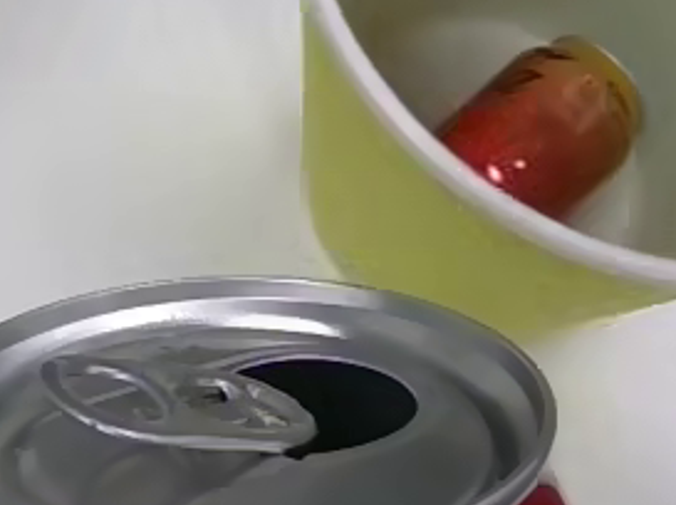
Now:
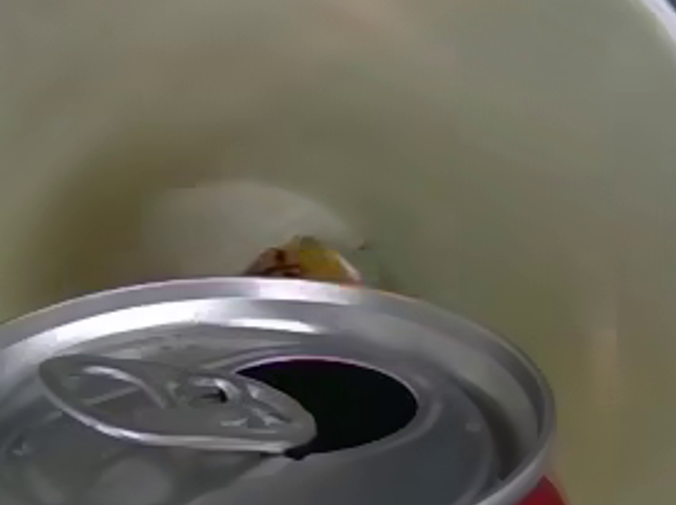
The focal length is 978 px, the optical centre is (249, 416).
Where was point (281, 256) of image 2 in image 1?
[544, 53]
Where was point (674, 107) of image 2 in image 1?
out of view
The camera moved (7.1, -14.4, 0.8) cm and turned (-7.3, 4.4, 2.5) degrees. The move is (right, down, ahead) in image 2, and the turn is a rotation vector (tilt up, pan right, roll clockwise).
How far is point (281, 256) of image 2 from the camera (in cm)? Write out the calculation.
Same point in image 1: (544, 53)
Lens distortion: small
Corrected for the turn = (544, 53) rotated by (7.3, -4.4, -2.5) degrees = (459, -99)
Shift in y = -99 - 256 = -355 px
Pixels from centre = -99 - 416 = -515 px
Depth = (focal length * move down - pixels from centre * move ahead) / shift = (978 * (-14.4) - (-515) * 0.8) / (-355) = (-14083.2 - (-412)) / (-355) = -13671.2 / (-355) = 38.5 cm
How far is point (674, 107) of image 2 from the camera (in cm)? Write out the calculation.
Same point in image 1: out of view, so can't triangulate
Estimated depth: about 22.8 cm
